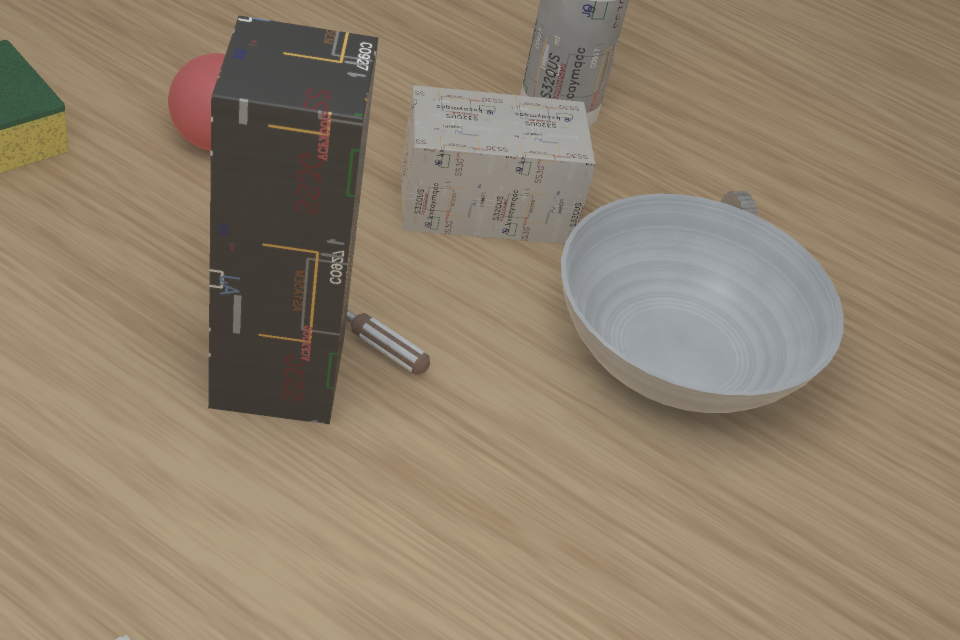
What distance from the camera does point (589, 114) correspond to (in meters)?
0.987

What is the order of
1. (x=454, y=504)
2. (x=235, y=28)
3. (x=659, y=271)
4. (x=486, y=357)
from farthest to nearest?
(x=659, y=271) > (x=486, y=357) > (x=454, y=504) > (x=235, y=28)

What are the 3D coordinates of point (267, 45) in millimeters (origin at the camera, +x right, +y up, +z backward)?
(-102, 132, -627)

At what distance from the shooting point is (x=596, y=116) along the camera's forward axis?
3.282ft

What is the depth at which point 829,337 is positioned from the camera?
793mm

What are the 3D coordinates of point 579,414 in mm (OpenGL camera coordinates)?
(60, -57, -786)

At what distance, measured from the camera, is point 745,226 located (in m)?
0.856

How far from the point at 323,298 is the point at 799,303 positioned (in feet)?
1.068

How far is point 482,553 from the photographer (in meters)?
0.703

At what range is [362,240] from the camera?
2.843 ft

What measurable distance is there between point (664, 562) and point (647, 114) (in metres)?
0.425

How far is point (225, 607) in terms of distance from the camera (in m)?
0.656

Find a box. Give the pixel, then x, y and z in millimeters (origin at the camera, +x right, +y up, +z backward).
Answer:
[284,214], at (-96, 52, -640)

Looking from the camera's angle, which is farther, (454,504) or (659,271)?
(659,271)

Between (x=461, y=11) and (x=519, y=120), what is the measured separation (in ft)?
0.842

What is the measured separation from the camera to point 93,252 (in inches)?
32.29

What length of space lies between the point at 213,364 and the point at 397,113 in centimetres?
32.2

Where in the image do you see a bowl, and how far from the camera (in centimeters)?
[699,302], 86.5 centimeters

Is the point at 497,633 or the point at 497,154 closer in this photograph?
the point at 497,633
